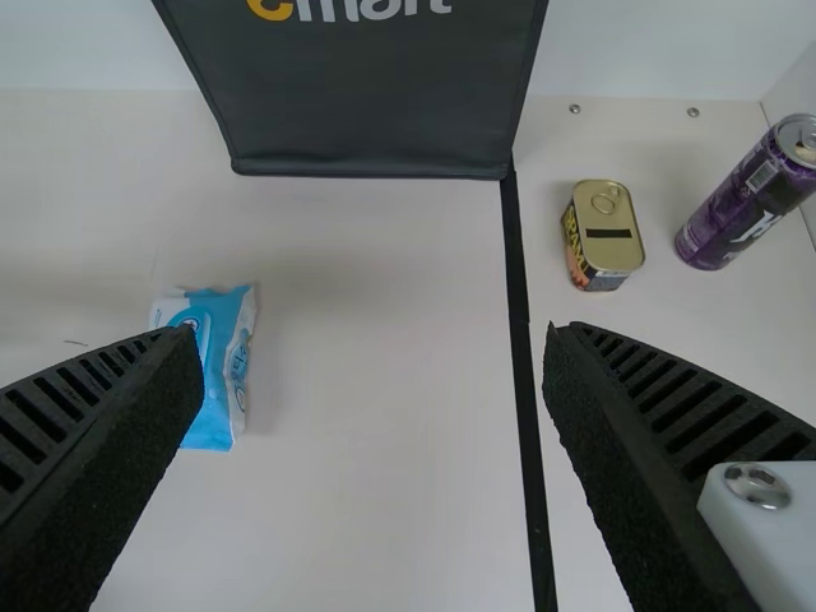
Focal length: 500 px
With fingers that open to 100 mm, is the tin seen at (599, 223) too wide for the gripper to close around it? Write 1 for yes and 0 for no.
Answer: 0
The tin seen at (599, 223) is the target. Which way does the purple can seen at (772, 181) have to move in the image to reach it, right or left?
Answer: left
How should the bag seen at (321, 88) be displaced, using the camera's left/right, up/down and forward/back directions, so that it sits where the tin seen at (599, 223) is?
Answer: 257 mm to the right, 118 mm down, 22 mm forward
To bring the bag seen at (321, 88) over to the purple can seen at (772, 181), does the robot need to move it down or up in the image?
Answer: down
